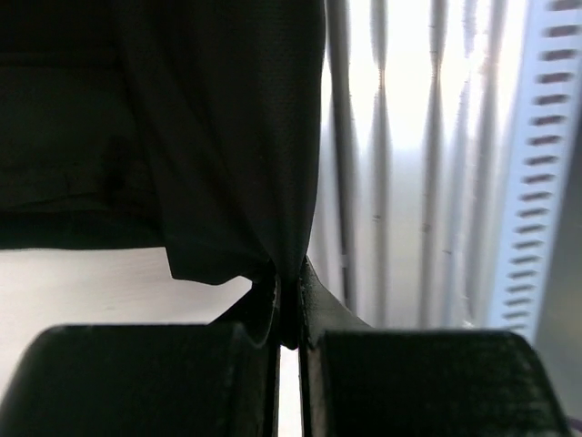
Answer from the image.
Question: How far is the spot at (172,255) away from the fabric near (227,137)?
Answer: 7.5cm.

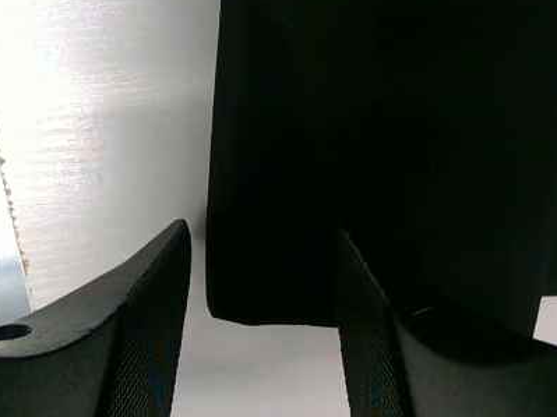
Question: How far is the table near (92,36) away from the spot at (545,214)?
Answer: 13.6cm.

